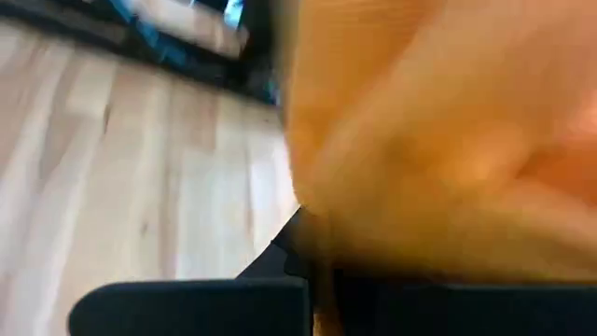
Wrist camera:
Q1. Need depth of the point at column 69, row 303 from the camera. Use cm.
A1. It's about 22.8 cm away.

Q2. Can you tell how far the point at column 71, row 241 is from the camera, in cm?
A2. Somewhere near 24.8 cm.

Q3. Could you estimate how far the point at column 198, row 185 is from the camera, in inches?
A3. It's roughly 13.3 in from the lens.

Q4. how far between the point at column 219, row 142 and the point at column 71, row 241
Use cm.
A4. I get 18.7 cm.

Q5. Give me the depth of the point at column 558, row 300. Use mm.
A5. 38 mm from the camera.

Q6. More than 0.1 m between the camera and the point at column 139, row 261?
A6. yes

